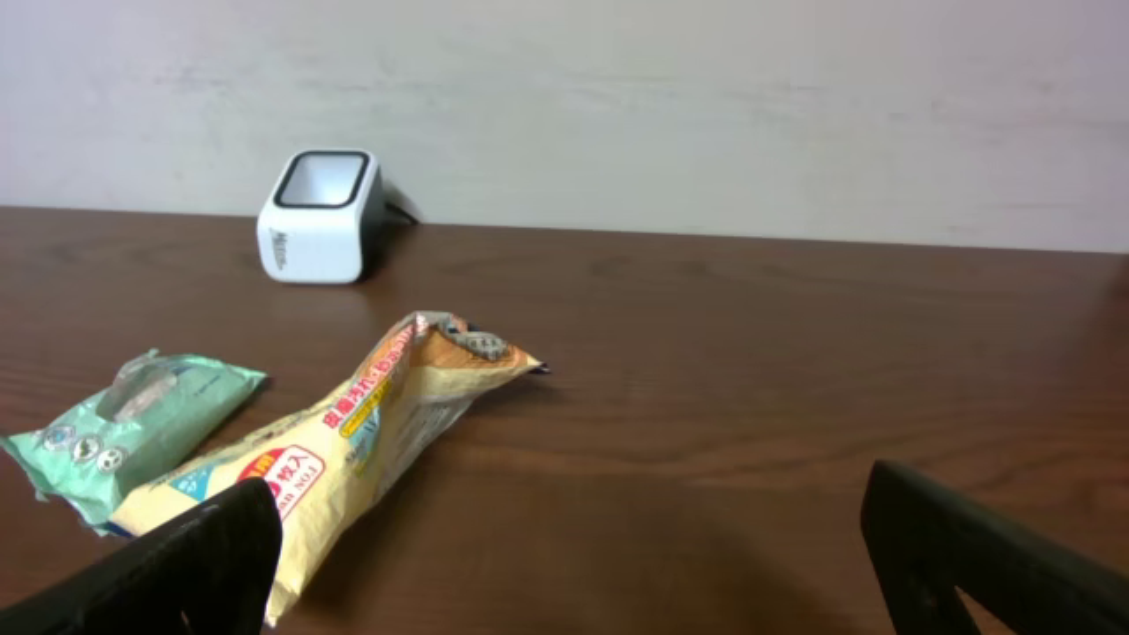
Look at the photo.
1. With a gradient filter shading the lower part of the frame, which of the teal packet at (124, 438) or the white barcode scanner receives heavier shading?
The teal packet.
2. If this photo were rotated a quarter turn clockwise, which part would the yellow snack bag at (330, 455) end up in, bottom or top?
Top.
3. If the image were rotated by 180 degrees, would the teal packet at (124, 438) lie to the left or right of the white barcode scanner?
Right.
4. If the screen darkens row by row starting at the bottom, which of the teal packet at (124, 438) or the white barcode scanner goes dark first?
The teal packet.
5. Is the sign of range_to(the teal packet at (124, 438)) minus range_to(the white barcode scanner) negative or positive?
Negative.
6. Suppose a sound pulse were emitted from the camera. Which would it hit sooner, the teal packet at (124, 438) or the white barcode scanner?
The teal packet.
